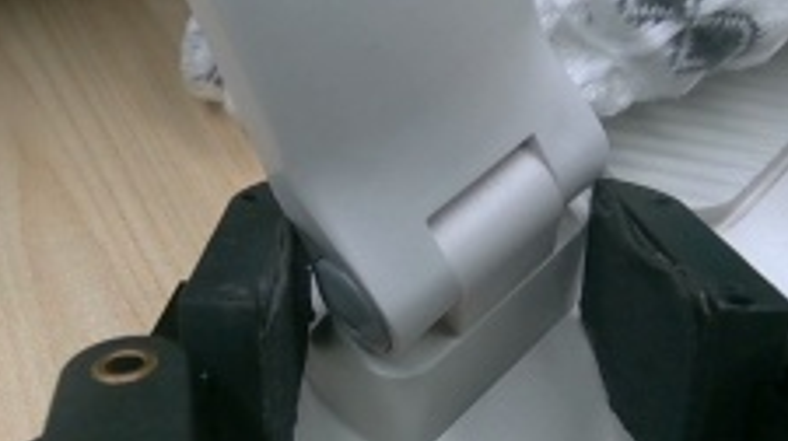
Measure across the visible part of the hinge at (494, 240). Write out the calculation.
Physical span: about 1.2 cm
Edges: (459, 198), (527, 279)
Apparent span = sqrt((527 - 459)^2 + (279 - 198)^2) = 106 px
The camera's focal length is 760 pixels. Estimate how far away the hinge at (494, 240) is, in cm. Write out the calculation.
Distance from the camera = focal length * physical span / apparent span = 760 * 1.2 / 106 = 8.6 cm
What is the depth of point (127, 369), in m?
0.067
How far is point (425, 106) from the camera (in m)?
0.081
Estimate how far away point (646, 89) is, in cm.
11.9
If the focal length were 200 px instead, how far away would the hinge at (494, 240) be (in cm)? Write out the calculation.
Distance from the camera = focal length * physical span / apparent span = 200 * 1.2 / 106 = 2.3 cm
